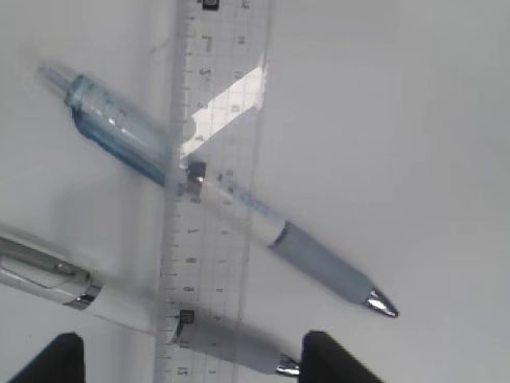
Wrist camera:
### What side-to-side motion aligns the claw with the ruler seen at (221, 36)? [millimetres] A rough figure will do.
9 mm to the right

### Along the line the hand is pointing, how far ahead of the fingertips does the ruler seen at (221, 36) lie?
A. 161 mm
B. 350 mm
C. 74 mm
C. 74 mm

### Teleop question: on the wrist feed, do I drive up or down to aim at the ruler seen at (221, 36)?
A. up
B. down
A. up

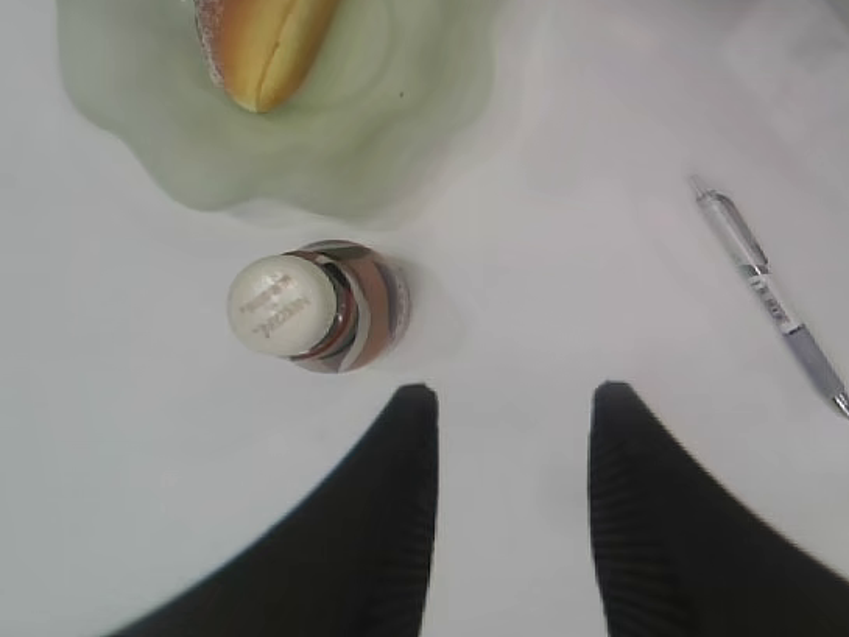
### What side-to-side motion aligns the claw with the bottle seen at (323, 306)?
A. 59 mm to the left
B. 59 mm to the right
A. 59 mm to the left

### Along the line the hand is pointing, how far ahead of the fingertips does the bottle seen at (323, 306) lie?
A. 56 mm
B. 119 mm
B. 119 mm

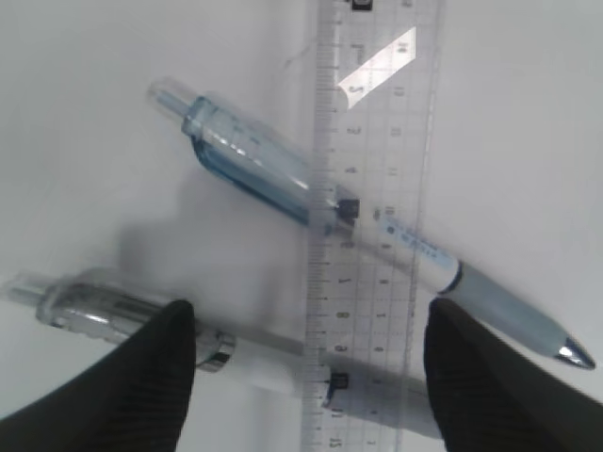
### What side-to-side motion aligns the claw with the ruler seen at (375, 44)? [millimetres] A rough figure will do.
16 mm to the right

### Along the line the hand is pointing, how far ahead of the fingertips does the ruler seen at (375, 44) lie?
A. 22 mm
B. 44 mm
C. 186 mm
D. 91 mm
A. 22 mm

